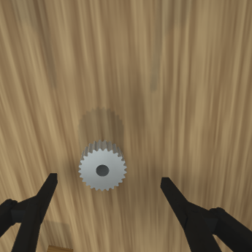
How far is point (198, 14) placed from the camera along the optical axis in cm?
16.5

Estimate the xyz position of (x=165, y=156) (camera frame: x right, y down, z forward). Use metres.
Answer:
(0.039, 0.032, 0.196)

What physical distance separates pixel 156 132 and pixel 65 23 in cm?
13.0

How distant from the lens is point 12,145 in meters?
0.168

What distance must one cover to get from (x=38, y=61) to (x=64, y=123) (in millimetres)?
62

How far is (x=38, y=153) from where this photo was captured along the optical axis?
0.175 m

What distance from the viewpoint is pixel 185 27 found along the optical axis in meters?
0.166

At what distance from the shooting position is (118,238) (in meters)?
0.219

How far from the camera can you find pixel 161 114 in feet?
0.601

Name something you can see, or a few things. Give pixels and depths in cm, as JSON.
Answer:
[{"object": "gear", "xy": [102, 172], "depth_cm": 17.3}]

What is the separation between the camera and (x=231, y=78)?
18.4cm

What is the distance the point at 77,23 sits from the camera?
15.1 centimetres

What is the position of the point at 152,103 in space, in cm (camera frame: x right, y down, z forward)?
(2.3, -2.1, 17.9)
